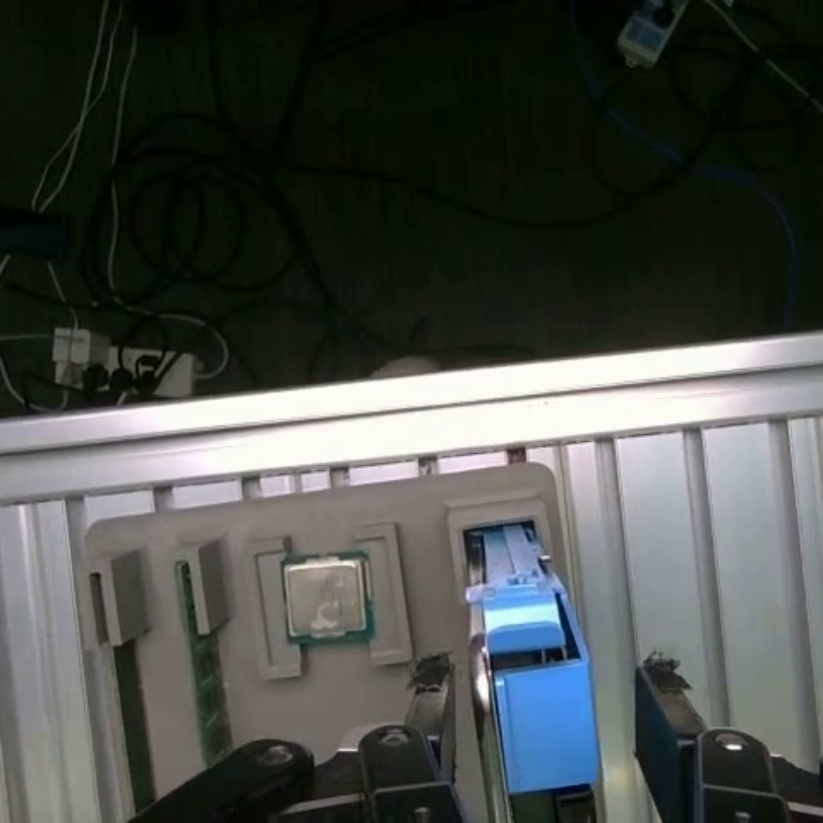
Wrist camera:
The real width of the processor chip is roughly 3.4 centimetres.
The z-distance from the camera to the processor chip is 28.1 centimetres.
